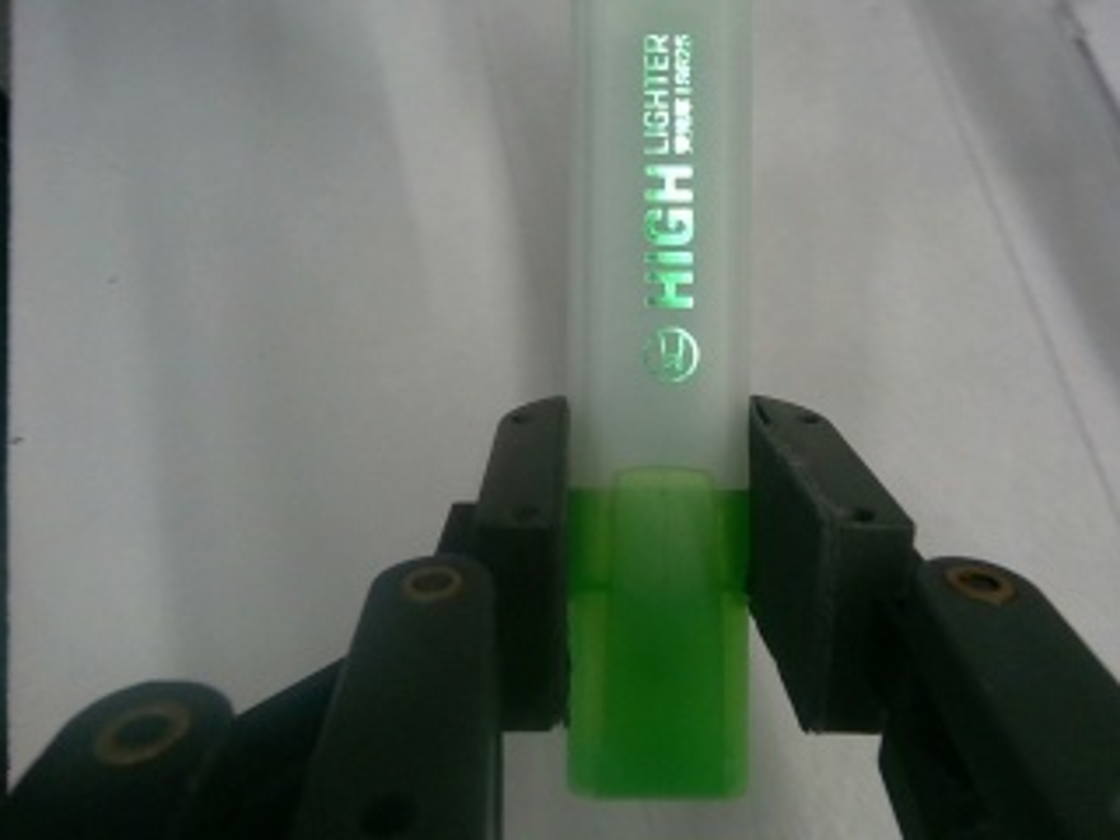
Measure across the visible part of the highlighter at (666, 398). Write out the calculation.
Physical span ~ 1.9 cm
Edges: (572, 398), (744, 399)
Span in the image = sqrt((744 - 572)**2 + (399 - 398)**2) = 172 px
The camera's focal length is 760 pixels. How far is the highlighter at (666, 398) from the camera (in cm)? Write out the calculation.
Distance = focal length * physical span / span in the image = 760 * 1.9 / 172 = 8.4 cm
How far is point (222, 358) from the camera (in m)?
0.147
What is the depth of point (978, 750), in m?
0.055
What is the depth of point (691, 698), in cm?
8.5
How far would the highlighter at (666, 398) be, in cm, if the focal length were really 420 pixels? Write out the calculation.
Distance = focal length * physical span / span in the image = 420 * 1.9 / 172 = 4.6 cm
